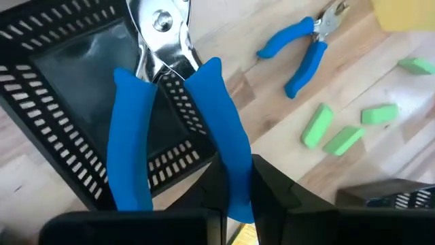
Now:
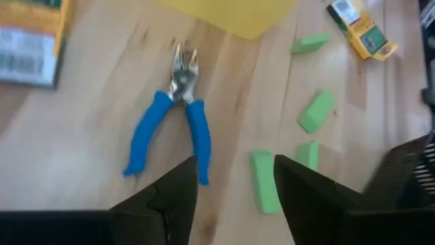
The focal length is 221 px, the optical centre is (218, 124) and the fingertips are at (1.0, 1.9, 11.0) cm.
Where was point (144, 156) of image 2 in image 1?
[275, 52]
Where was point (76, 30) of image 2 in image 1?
out of view
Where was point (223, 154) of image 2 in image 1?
[307, 91]
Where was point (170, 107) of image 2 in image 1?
[309, 34]
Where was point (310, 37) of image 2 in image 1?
[423, 62]
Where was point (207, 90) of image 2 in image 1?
[333, 42]
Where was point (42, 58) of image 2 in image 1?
out of view
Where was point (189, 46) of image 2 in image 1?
[346, 3]
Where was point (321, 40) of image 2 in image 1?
[428, 70]
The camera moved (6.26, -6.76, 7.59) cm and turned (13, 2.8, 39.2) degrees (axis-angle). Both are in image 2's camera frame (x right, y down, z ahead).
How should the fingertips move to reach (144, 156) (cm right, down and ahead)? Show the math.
In image 1: (275, 52)
Lens distortion: small
Without the rotation = (275, 52) rotated by (-13, -2.8, -39.2) degrees = (223, 86)
Parallax in x = 223 - 144 = 79 px
Pixels from centre = 223 - 218 = 5 px
Depth = (focal length * move right - pixels from centre * move ahead) / parallax = (221 * 6.26 - 5 * 7.59) / 79 = (1383.46 - 37.95) / 79 = 1345.51 / 79 = 17.0 cm
Right of the camera = (x - centre x) * depth / focal length = (144 - 218) * 17.0 / 221 = -5.7 cm
Down from the camera = (y - centre y) * depth / focal length = (156 - 124) * 17.0 / 221 = 2.5 cm
Offset = (right, down, depth) - fingertips = (-5.7, 2.5, 17.0) - (1.0, 1.9, 11.0) = (-6.7, 0.6, 6.0) cm
Between the fingers? no
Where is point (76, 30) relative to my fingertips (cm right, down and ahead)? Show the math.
In image 1: out of view, so can't triangulate
Depth by eye ≈ 19.2 cm
Right of the camera ≈ -12.5 cm
Down from the camera ≈ -8.3 cm
Offset = (right, down, depth) - fingertips = (-12.5, -8.3, 19.2) - (1.0, 1.9, 11.0) = (-13.5, -10.2, 8.2) cm
Between the fingers? no
